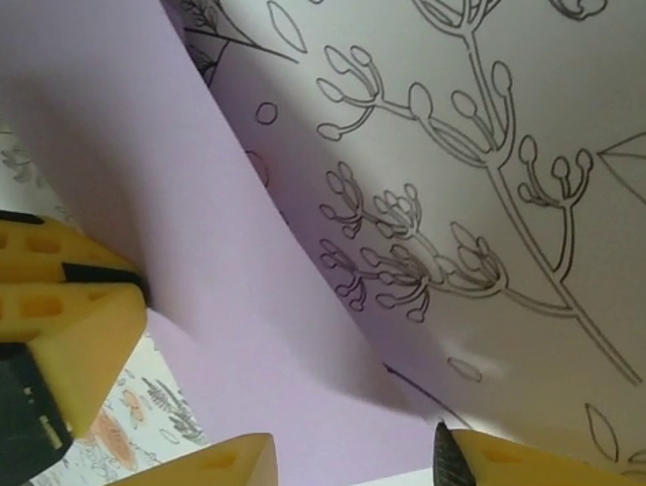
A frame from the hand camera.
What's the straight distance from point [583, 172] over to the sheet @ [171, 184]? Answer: 0.098 m
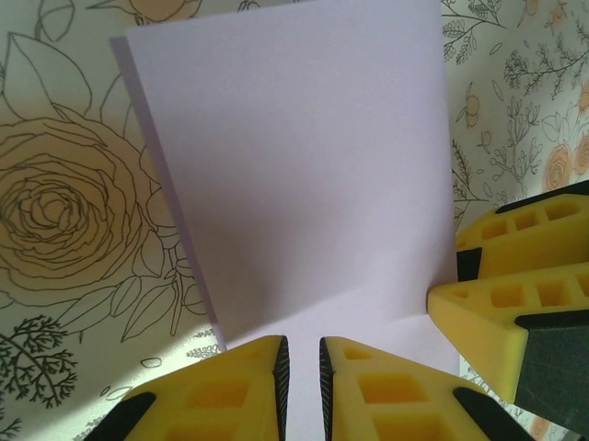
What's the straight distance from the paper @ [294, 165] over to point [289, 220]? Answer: 0.016 m
